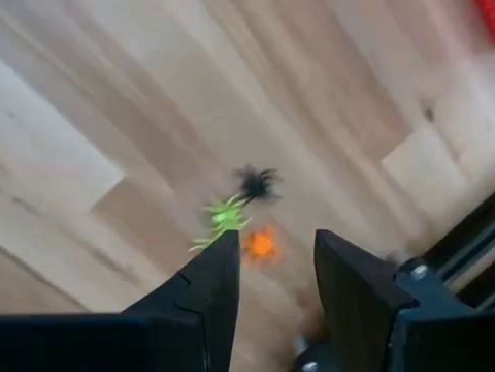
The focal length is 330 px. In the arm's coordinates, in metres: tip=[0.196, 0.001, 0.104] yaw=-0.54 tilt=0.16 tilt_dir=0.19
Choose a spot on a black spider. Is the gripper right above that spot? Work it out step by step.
Black spider: pixel (259, 181)
Where the gripper would land: (245, 170)
Gap right in the picture ~ 0.010 m
Gap up in the picture ~ -0.008 m
Picture right, in the arm's axes = (cos(yaw), sin(yaw)) = (cos(-0.54), sin(-0.54)) = (0.858, -0.514)
Picture up, in the arm's axes = (-sin(yaw), cos(yaw)) = (0.514, 0.858)
Move = gap right * picture right + gap up * picture up = 0.010 * (0.858, -0.514) + (-0.008) * (0.514, 0.858) = (0.004, -0.012) m
Target = tip + move = (0.196, 0.001) + (0.004, -0.012) = (0.200, -0.011) m
Length of the move = sqrt(0.004**2 + (-0.012)**2) = 0.013 m
Lined up (within 0.02 m)? 0.013 < 0.02, so yes
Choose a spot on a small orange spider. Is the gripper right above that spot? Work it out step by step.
Small orange spider: pixel (261, 249)
Where the gripper would land: (245, 170)
Gap right in the picture ~ 0.012 m
Gap up in the picture ~ -0.058 m
Picture right, in the arm's axes = (cos(yaw), sin(yaw)) = (cos(-0.54), sin(-0.54)) = (0.858, -0.514)
Picture up, in the arm's axes = (-sin(yaw), cos(yaw)) = (0.514, 0.858)
Move = gap right * picture right + gap up * picture up = 0.012 * (0.858, -0.514) + (-0.058) * (0.514, 0.858) = (-0.020, -0.056) m
Target = tip + move = (0.196, 0.001) + (-0.020, -0.056) = (0.176, -0.055) m
Length of the move = sqrt((-0.020)**2 + (-0.056)**2) = 0.059 m
Lined up (within 0.02 m)? 0.059 >= 0.02, so no
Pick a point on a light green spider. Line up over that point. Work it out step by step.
Light green spider: pixel (225, 211)
Where the gripper would land: (245, 170)
Gap right in the picture ~ -0.014 m
Gap up in the picture ~ -0.028 m
Picture right, in the arm's axes = (cos(yaw), sin(yaw)) = (cos(-0.54), sin(-0.54)) = (0.858, -0.514)
Picture up, in the arm's axes = (-sin(yaw), cos(yaw)) = (0.514, 0.858)
Move = gap right * picture right + gap up * picture up = -0.014 * (0.858, -0.514) + (-0.028) * (0.514, 0.858) = (-0.026, -0.017) m
Target = tip + move = (0.196, 0.001) + (-0.026, -0.017) = (0.170, -0.016) m
Length of the move = sqrt((-0.026)**2 + (-0.017)**2) = 0.031 m
Lined up to begin with (within 0.02 m)? 0.031 >= 0.02, so no
